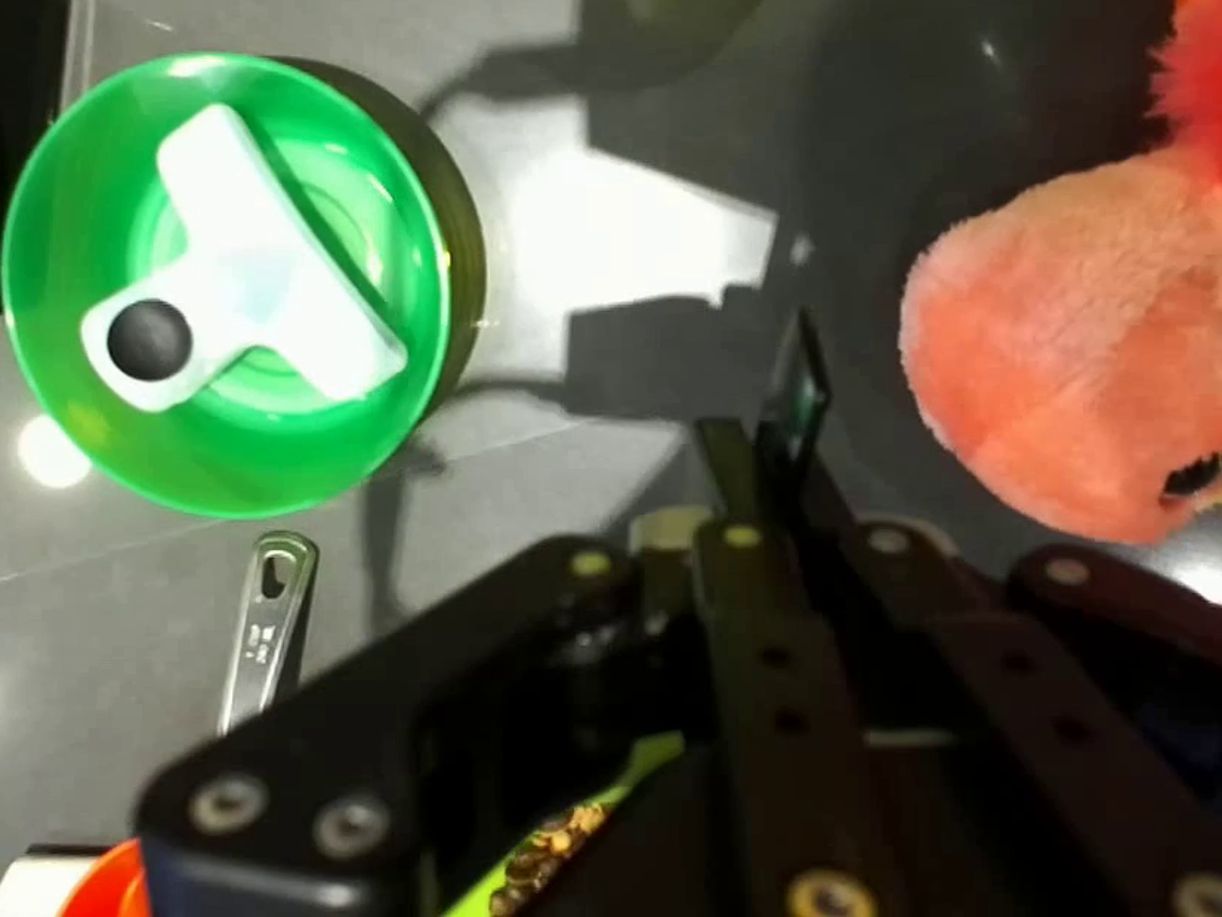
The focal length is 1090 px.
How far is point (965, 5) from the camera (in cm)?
29.0
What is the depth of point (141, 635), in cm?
35.7
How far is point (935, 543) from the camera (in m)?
0.129
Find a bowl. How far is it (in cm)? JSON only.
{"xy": [249, 453], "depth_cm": 31.8}
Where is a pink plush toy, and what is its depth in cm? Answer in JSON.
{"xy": [1104, 389], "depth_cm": 23.5}
